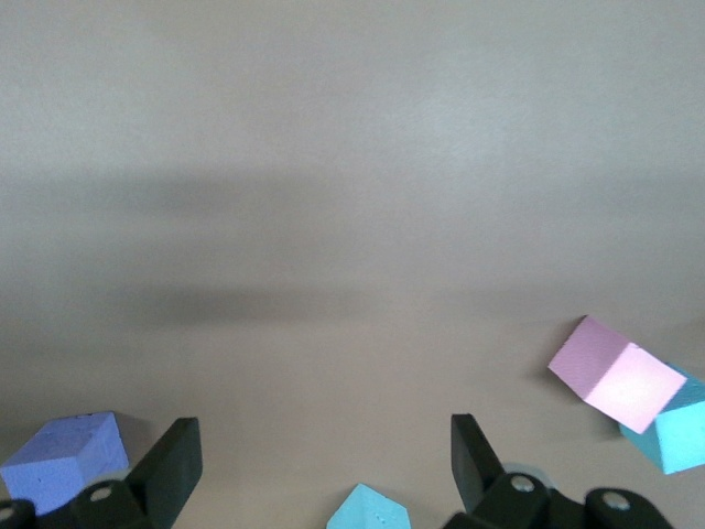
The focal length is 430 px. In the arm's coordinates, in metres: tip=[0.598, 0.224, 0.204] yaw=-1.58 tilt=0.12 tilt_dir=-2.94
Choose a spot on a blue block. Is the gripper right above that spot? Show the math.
Blue block: pixel (72, 451)
Where the gripper would land: (333, 280)
Offset right in the image ≈ -0.206 m
Offset up in the image ≈ -0.117 m
Image right, in the arm's axes = (cos(yaw), sin(yaw)) = (cos(-1.58), sin(-1.58)) = (-0.009, -1.000)
Image up, in the arm's axes = (-sin(yaw), cos(yaw)) = (1.000, -0.009)
Move = offset right × image right + offset up × image up = -0.206 × (-0.009, -1.000) + (-0.117) × (1.000, -0.009) = (-0.115, 0.207) m
New position = tip + move = (0.598, 0.224) + (-0.115, 0.207) = (0.483, 0.431) m
Length of the move = √((-0.115)² + 0.207²) = 0.237 m
Lined up (within 0.02 m)? 0.237 ≥ 0.02, so no
